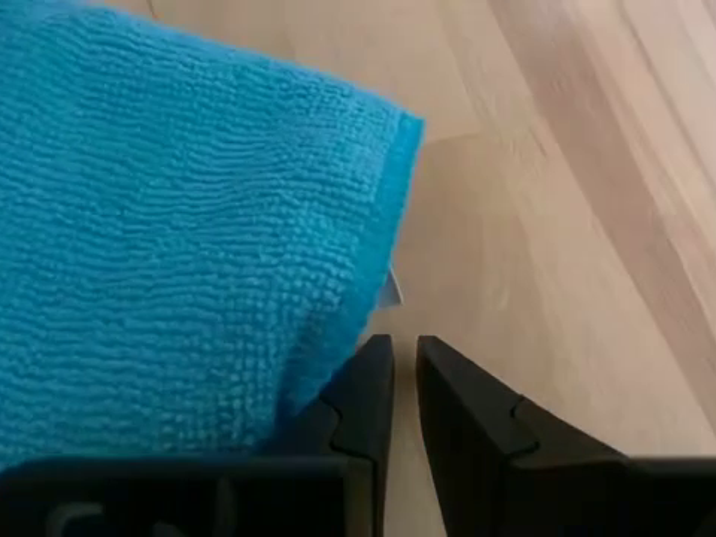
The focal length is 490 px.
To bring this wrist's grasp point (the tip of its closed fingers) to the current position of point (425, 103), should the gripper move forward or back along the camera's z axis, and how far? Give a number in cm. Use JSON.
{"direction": "forward", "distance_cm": 2.1}

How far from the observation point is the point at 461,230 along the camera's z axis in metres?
0.12

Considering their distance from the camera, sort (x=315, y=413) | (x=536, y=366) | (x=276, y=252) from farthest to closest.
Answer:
(x=536, y=366)
(x=276, y=252)
(x=315, y=413)

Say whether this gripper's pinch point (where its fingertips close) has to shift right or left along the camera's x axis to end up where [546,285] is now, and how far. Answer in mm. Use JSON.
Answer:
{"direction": "right", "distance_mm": 37}

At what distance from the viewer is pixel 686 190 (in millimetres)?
142

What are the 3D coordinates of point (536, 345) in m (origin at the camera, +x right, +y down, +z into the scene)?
(0.044, 0.019, 0.118)

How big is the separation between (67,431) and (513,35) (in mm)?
150

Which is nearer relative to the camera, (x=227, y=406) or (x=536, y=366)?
(x=227, y=406)

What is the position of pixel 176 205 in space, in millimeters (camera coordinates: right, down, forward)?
(-38, -13, 102)

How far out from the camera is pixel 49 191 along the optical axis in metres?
0.10

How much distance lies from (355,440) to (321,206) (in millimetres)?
53

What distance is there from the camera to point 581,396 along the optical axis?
117mm

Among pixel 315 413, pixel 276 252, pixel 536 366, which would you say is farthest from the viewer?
pixel 536 366

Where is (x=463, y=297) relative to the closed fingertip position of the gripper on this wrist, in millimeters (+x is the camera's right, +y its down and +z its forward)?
(14, -12, 9)

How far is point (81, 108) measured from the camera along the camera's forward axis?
105mm

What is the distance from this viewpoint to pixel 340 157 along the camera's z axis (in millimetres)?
106

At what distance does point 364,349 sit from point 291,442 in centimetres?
3.7

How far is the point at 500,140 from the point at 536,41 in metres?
0.04

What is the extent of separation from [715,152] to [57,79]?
0.18m

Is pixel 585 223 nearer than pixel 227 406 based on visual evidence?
No

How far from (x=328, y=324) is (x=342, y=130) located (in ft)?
0.14

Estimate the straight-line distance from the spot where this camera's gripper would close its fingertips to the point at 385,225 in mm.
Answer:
29

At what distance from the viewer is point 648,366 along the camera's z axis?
0.404ft

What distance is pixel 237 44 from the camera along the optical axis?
0.12 meters

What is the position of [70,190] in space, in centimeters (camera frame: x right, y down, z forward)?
(-5.9, -1.6, 10.0)

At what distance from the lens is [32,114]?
10.2 centimetres

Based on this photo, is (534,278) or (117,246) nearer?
(117,246)
